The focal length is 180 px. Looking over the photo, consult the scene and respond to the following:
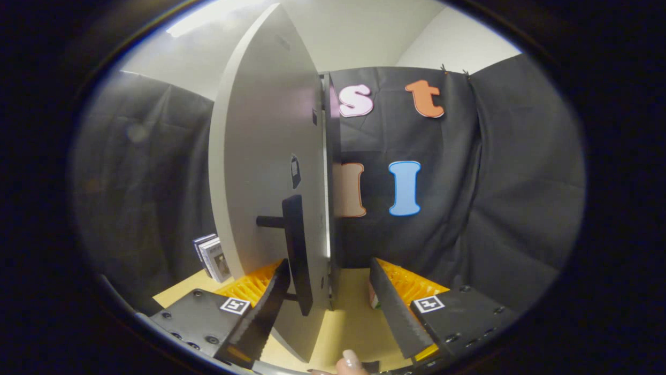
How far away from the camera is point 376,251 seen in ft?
2.966

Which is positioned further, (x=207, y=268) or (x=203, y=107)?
(x=203, y=107)

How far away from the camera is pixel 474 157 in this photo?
2.223 ft

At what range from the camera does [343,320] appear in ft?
1.554

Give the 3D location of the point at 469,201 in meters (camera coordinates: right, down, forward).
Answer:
(0.724, 0.081, 0.723)

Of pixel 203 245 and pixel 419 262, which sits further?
pixel 419 262

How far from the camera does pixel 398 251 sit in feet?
2.890

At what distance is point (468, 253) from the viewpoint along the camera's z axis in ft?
2.333

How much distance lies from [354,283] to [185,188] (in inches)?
46.41

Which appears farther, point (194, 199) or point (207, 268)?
point (194, 199)

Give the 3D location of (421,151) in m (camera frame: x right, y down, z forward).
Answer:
(0.435, -0.210, 0.775)

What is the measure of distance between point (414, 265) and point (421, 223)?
1.068 ft

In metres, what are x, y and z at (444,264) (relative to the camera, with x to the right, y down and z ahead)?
(0.697, 0.547, 0.833)

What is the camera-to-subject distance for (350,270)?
2.868ft

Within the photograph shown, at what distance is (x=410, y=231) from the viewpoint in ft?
2.781

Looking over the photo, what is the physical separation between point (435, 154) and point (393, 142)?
0.744 ft

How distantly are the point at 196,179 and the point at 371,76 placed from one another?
129.3cm

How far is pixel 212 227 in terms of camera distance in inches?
38.64

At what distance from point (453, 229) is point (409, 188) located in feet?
1.268

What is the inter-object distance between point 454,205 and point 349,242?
622 millimetres

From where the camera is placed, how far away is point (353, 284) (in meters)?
0.723
